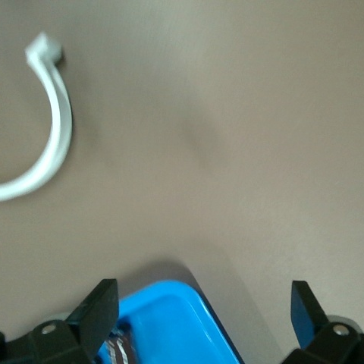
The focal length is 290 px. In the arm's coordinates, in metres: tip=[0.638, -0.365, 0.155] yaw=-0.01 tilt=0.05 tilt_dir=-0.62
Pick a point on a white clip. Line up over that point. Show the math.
White clip: at (61, 128)
Spot straight below the gripper: (207, 224)
Error right in the image ≈ -0.140 m
Error up in the image ≈ 0.105 m
Image right, in the arm's axes = (cos(yaw), sin(yaw)) = (cos(-0.01), sin(-0.01)) = (1.000, -0.010)
Image up, in the arm's axes = (-sin(yaw), cos(yaw)) = (0.010, 1.000)
Move = error right · image right + error up · image up = -0.140 · (1.000, -0.010) + 0.105 · (0.010, 1.000) = (-0.139, 0.106) m
New position = tip + move = (0.638, -0.365) + (-0.139, 0.106) = (0.499, -0.259) m
Distance to move = √((-0.139)² + 0.106²) = 0.175 m
Lined up before the move (within 0.02 m)? 0.175 ≥ 0.02, so no
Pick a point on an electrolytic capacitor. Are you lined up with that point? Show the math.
Electrolytic capacitor: at (118, 352)
Spot straight below the gripper: (207, 224)
Error right in the image ≈ -0.099 m
Error up in the image ≈ -0.133 m
Image right, in the arm's axes = (cos(yaw), sin(yaw)) = (cos(-0.01), sin(-0.01)) = (1.000, -0.010)
Image up, in the arm's axes = (-sin(yaw), cos(yaw)) = (0.010, 1.000)
Move = error right · image right + error up · image up = -0.099 · (1.000, -0.010) + (-0.133) · (0.010, 1.000) = (-0.100, -0.132) m
New position = tip + move = (0.638, -0.365) + (-0.100, -0.132) = (0.538, -0.497) m
Distance to move = √((-0.100)² + (-0.132)²) = 0.166 m
Lined up (within 0.02 m)? 0.166 ≥ 0.02, so no
